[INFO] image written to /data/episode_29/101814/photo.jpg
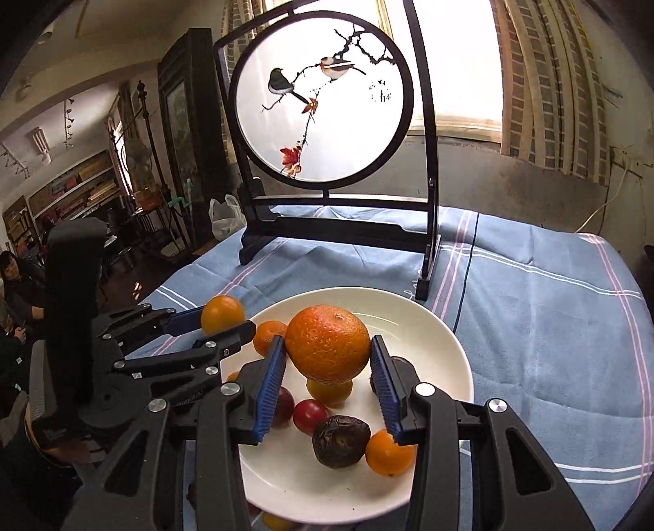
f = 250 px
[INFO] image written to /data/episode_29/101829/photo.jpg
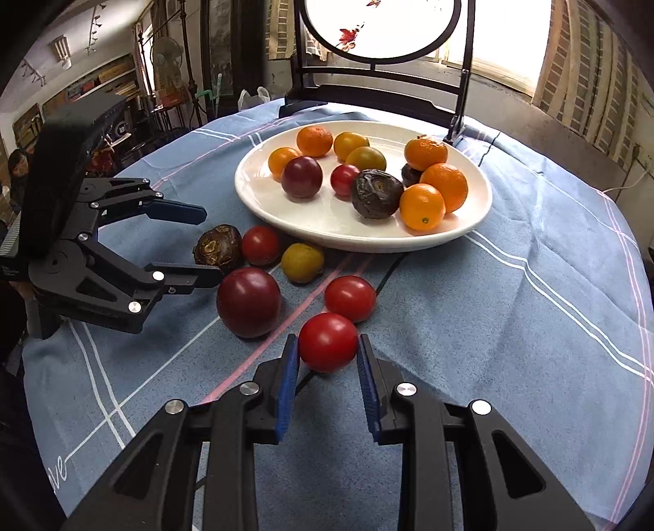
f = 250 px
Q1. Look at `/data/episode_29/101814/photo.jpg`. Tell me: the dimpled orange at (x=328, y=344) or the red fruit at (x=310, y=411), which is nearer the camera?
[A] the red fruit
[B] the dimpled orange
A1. [B]

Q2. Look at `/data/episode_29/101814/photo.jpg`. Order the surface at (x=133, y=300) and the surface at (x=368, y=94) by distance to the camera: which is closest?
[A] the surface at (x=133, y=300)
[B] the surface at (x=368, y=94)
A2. [B]

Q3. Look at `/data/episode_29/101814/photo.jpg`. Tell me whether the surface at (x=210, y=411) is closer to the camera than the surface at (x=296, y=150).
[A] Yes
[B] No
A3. [A]

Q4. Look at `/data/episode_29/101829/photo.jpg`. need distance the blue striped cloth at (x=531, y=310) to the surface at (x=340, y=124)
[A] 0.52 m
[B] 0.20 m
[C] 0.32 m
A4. [C]

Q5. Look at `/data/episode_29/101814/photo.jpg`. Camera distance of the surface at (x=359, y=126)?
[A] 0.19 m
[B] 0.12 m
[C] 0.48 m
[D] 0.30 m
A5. [D]

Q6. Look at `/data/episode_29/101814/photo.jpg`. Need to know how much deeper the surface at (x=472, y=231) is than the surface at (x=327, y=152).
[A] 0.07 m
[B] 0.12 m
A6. [A]

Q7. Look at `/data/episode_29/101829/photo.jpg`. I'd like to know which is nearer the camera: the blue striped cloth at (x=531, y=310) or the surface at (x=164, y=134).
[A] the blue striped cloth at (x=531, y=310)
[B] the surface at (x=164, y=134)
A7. [A]

